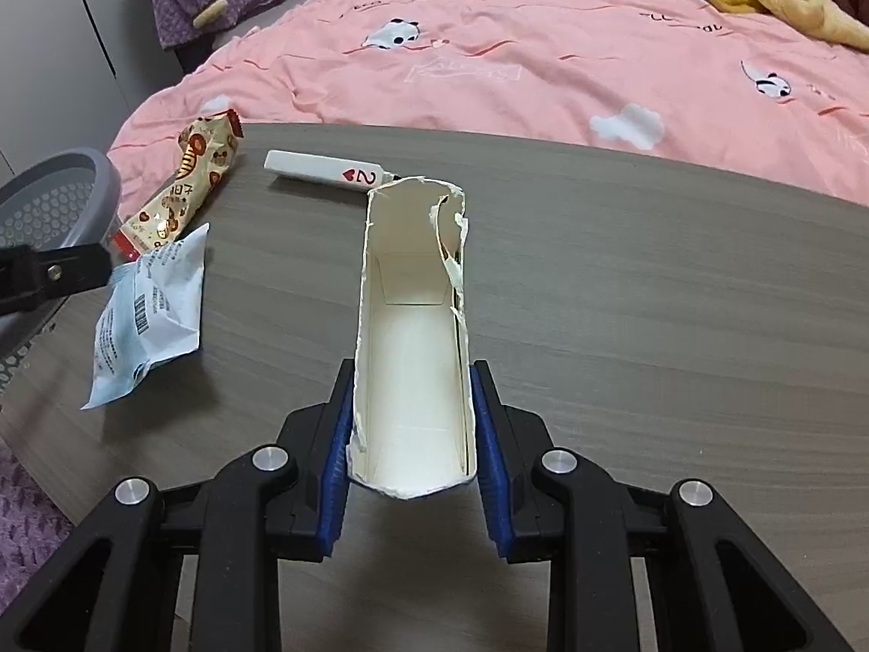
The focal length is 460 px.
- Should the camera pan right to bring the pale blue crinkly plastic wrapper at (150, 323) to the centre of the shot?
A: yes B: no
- B
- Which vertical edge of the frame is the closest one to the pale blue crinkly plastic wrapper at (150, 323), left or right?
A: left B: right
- A
